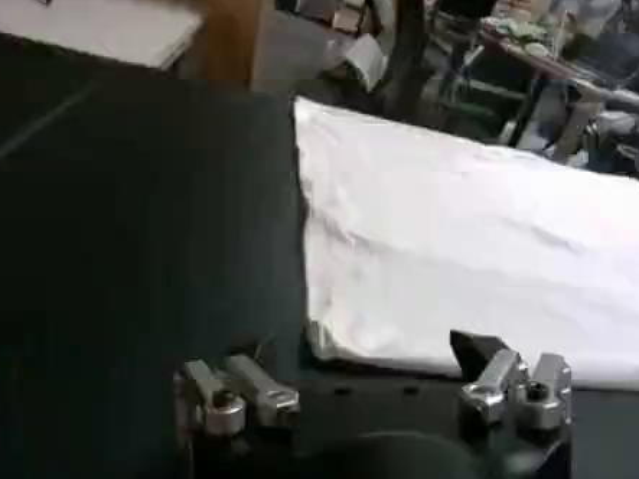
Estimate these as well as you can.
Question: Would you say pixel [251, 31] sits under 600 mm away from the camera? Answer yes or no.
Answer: No

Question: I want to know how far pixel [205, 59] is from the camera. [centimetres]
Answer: 124.9 cm

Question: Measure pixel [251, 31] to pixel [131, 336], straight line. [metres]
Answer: 1.021 m

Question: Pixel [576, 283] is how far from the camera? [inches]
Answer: 17.4 in

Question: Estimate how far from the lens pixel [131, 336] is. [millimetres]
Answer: 300 mm

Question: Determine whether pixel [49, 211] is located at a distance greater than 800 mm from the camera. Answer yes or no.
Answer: No

